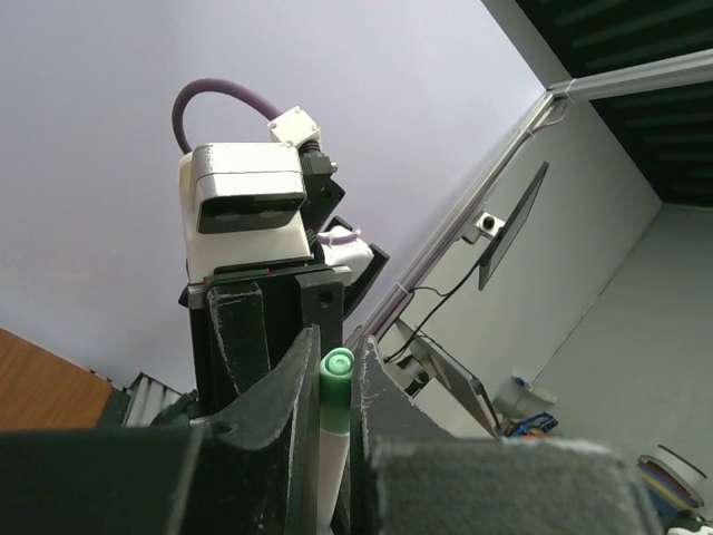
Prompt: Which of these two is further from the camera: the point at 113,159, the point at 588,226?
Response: The point at 588,226 is farther.

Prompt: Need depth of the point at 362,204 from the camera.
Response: About 2.6 ft.

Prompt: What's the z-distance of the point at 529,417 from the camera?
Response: Depth: 9.2 ft.

